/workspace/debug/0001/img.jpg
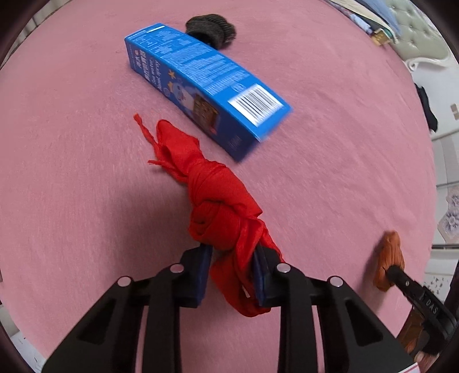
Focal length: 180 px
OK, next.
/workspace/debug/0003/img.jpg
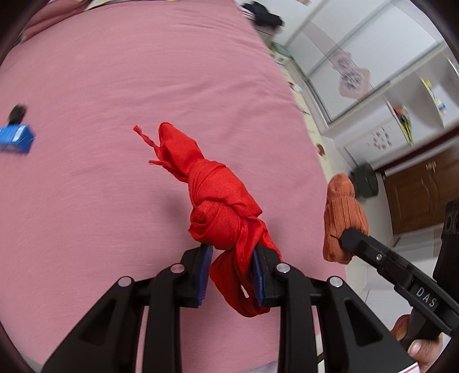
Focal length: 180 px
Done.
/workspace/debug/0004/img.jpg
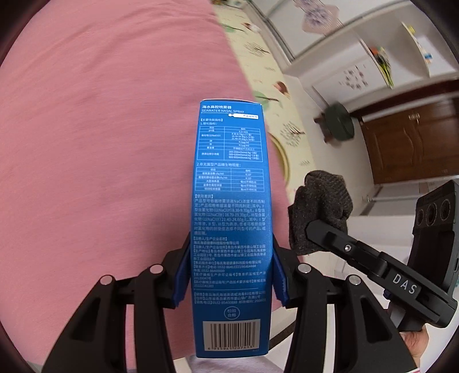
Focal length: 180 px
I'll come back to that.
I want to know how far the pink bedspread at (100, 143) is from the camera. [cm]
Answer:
17 centimeters from the camera.
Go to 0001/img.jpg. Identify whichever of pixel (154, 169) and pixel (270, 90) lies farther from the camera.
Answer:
I think pixel (154, 169).
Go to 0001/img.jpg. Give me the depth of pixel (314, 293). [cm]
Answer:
Close to 7 centimeters.
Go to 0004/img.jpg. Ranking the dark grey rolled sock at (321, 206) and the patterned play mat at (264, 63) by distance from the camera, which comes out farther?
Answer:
The patterned play mat.
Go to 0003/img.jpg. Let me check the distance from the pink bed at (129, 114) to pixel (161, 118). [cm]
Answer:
Roughly 7 centimeters in a straight line.
